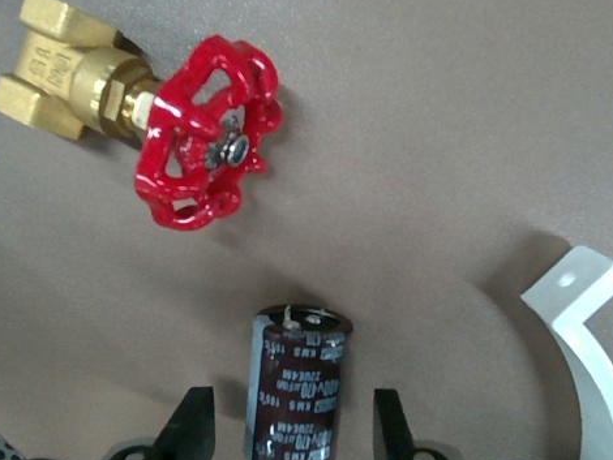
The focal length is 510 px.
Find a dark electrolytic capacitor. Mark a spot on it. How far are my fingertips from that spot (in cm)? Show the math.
Where the fingertips would meet: at (292, 432), depth ≈ 16.4 cm
Dark electrolytic capacitor: at (298, 339), depth ≈ 14.2 cm
Forward = object depth - fingertip depth = 14.2 - 16.4 = -2.2 cm
Right of the fingertips ≈ 0.3 cm
Down from the fingertips ≈ -3.5 cm
Total distance = sqrt(forward^2 + right^2 + down^2) = sqrt((-2.2)^2 + 0.3^2 + (-3.5)^2) = 4.1 cm
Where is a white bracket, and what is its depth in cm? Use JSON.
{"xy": [584, 280], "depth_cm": 14.5}
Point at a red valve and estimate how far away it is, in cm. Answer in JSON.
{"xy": [187, 132], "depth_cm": 11.4}
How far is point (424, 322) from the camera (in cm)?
16.9
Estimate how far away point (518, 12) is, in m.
0.152
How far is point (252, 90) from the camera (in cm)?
12.0
